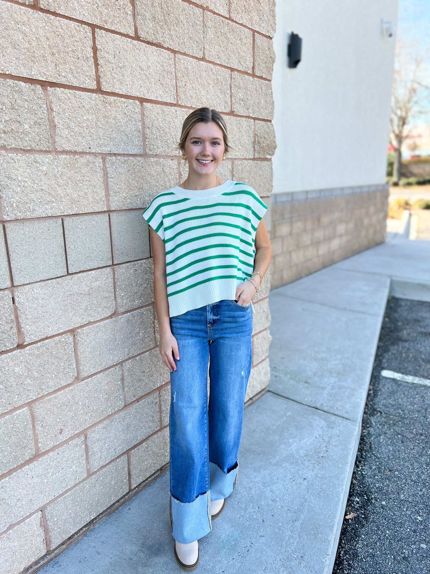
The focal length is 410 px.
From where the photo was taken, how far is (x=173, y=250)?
1864mm

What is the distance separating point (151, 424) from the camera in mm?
2357

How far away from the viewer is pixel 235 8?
2.48 metres

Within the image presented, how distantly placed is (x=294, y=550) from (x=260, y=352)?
1456mm

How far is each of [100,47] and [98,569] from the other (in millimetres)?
2354

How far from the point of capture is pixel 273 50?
2.91 metres

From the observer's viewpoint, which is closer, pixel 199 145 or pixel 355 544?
pixel 199 145

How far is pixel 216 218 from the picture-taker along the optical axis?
1.82 m

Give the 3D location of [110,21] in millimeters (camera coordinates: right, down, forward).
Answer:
(-467, -1184, 1807)

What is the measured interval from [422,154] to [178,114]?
5516 centimetres

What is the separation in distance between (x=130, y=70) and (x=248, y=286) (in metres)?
1.18

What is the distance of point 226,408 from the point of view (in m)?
1.96

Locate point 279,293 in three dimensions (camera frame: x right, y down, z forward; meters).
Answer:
(0.97, 0.10, 6.11)

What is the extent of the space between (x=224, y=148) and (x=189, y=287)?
67 centimetres

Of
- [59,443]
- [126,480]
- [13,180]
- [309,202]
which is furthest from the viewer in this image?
[309,202]

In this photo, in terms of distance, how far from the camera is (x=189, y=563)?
6.03 feet

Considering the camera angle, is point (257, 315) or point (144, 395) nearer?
point (144, 395)

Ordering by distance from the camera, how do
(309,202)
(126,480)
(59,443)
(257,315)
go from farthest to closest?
(309,202)
(257,315)
(126,480)
(59,443)

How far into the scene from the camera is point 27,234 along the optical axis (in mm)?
1650

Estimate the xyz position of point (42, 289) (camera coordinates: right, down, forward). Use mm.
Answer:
(-737, 10, 1727)

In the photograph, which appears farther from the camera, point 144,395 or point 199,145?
point 144,395

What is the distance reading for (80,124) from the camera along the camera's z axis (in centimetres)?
177

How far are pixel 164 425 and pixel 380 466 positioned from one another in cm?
149
